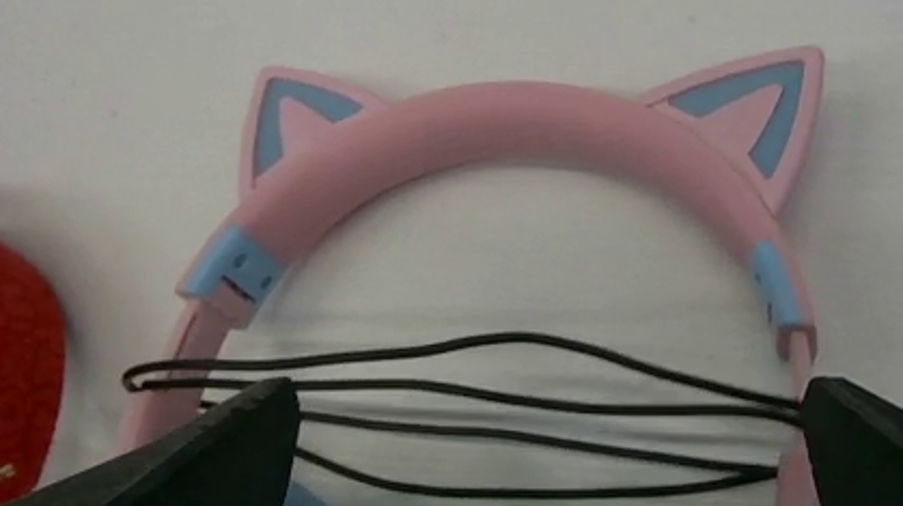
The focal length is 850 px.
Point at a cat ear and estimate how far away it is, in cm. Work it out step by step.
Pixel: (753, 106)
Endpoints: (718, 147), (803, 47)
Apparent size = √((803 - 718)² + (147 - 47)²) = 131 px
Actual size ≈ 3.7 cm
Depth = focal length · actual size / apparent size = 850 · 3.7 / 131 = 24.0 cm
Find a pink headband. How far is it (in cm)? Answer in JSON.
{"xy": [714, 138], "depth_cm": 22.5}
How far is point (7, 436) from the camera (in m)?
0.230
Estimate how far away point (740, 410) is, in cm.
22.1
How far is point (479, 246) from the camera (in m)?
0.253
